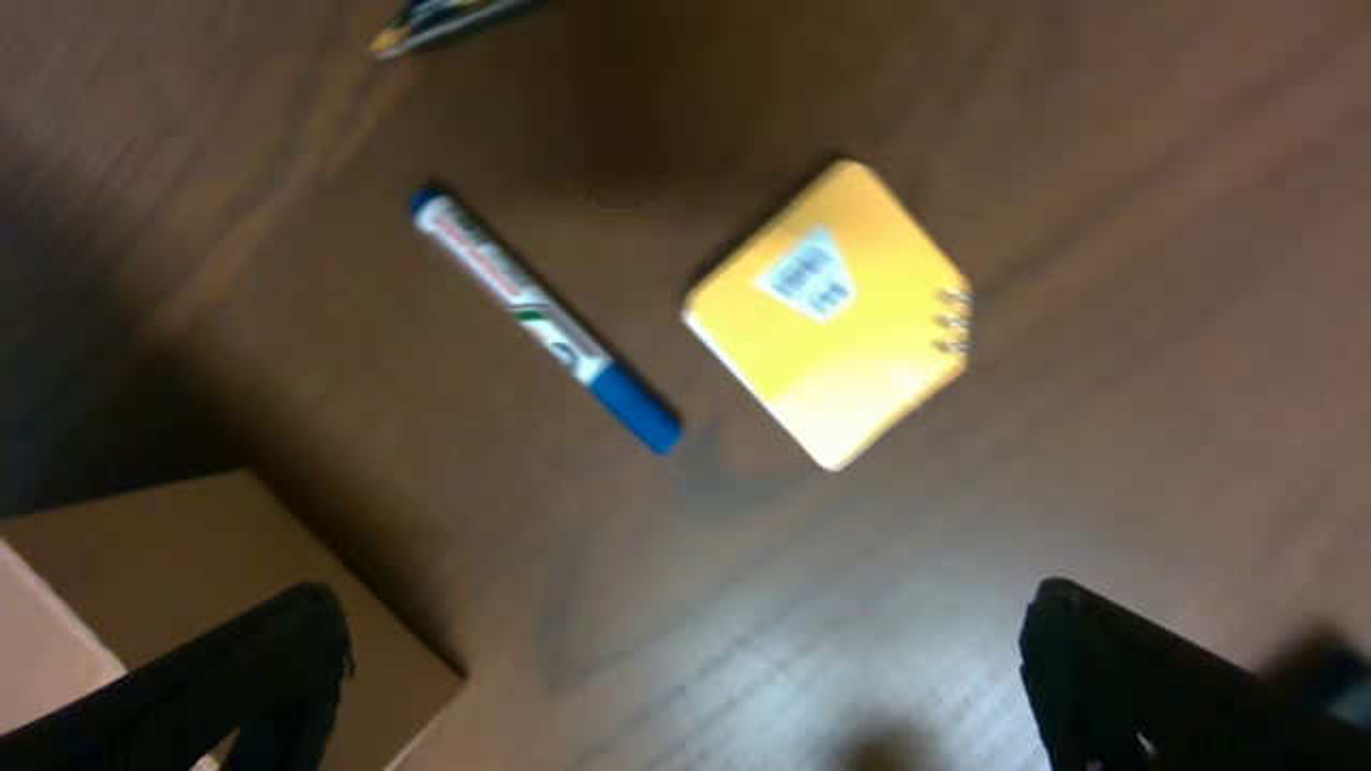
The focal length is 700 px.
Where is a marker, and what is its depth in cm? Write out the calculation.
Position in the image: (444, 223)
Endpoints: (416, 194), (674, 441)
Apparent size = sqrt((674 - 416)^2 + (441 - 194)^2) = 357 px
Physical size ≈ 13.7 cm
Depth = focal length * physical size / apparent size = 700 * 13.7 / 357 = 26.9 cm
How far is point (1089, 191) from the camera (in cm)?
24.5
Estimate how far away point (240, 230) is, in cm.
29.1
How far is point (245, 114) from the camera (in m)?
0.288
